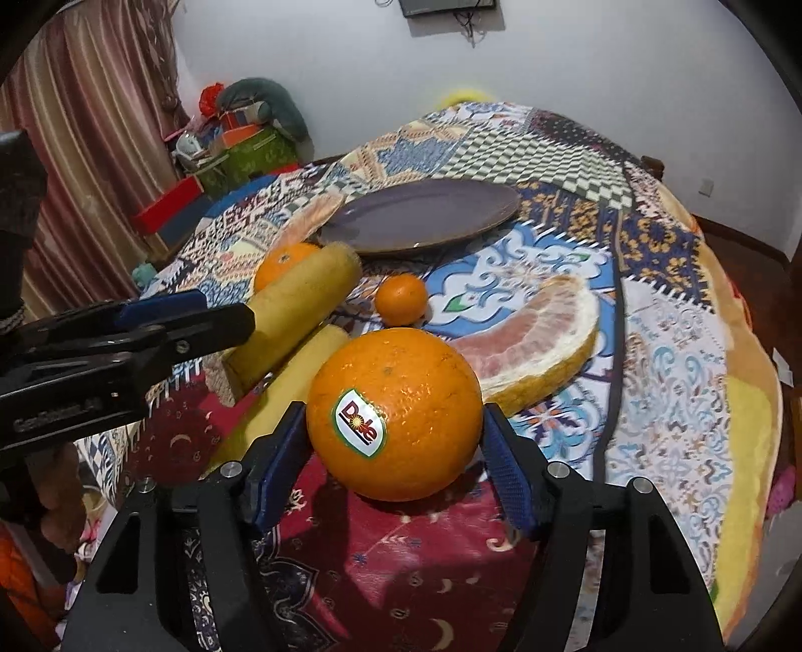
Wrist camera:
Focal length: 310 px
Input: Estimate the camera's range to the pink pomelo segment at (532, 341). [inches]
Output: Somewhere near 5.5 in.
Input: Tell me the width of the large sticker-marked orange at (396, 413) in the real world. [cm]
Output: Something like 5.9 cm.
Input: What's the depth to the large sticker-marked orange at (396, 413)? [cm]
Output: Roughly 8.7 cm from the viewpoint.
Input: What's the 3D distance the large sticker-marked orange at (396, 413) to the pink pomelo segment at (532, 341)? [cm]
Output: About 8.7 cm.
